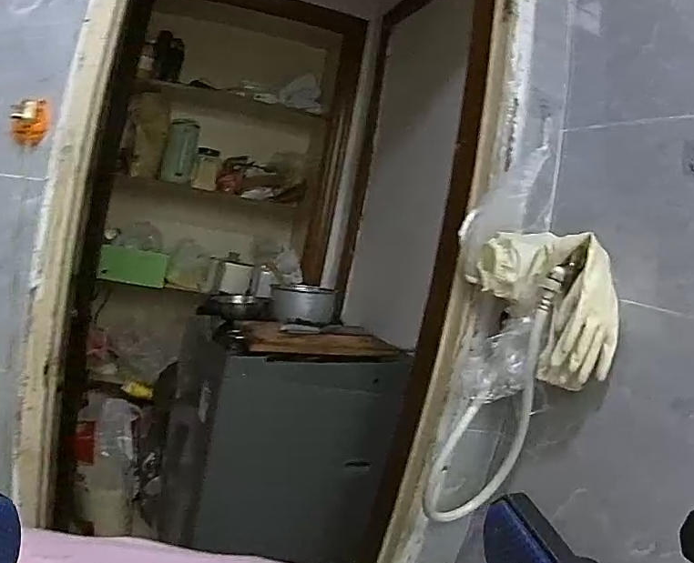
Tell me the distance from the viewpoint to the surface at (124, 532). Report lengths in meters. 1.66 m
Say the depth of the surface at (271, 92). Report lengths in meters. 2.15 m
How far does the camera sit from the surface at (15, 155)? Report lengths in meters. 0.70 m
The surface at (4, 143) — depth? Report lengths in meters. 0.70 m
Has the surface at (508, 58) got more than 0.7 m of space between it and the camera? yes
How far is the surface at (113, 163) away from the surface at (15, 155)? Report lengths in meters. 1.03 m
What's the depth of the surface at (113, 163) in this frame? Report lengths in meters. 1.68 m
